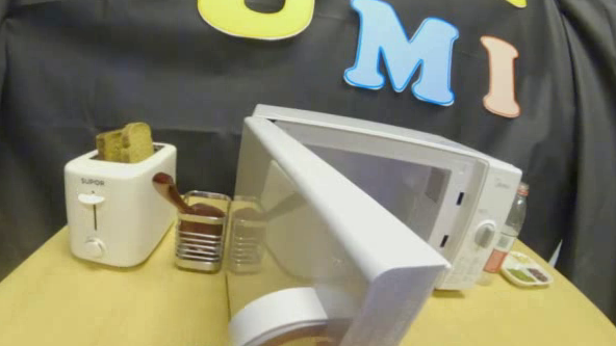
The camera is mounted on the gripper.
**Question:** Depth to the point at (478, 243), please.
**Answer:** 512mm

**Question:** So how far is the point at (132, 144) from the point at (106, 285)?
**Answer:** 256mm

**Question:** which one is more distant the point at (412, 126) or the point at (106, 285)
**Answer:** The point at (412, 126)

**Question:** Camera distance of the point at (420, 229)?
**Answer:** 553mm

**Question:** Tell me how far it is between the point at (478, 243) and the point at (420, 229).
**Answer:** 111mm

